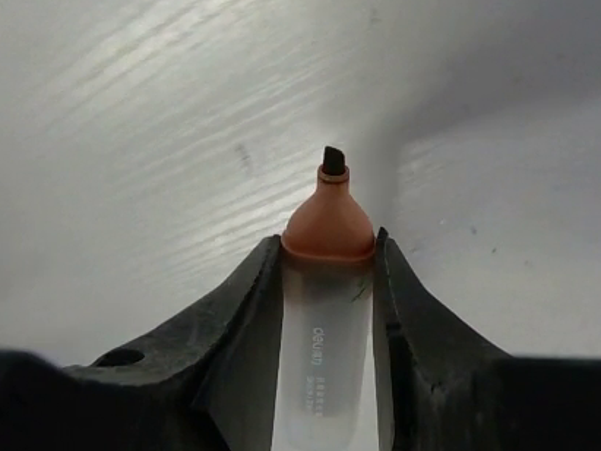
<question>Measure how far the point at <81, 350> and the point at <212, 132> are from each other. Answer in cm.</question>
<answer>~12.8 cm</answer>
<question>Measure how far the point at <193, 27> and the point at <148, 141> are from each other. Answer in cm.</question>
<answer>~4.4 cm</answer>
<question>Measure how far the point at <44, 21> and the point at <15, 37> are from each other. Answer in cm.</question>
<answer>~1.3 cm</answer>
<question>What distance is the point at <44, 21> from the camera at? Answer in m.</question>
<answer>~0.180 m</answer>
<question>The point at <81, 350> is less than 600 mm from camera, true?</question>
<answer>yes</answer>
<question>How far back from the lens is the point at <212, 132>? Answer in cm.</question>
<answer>~18.8 cm</answer>
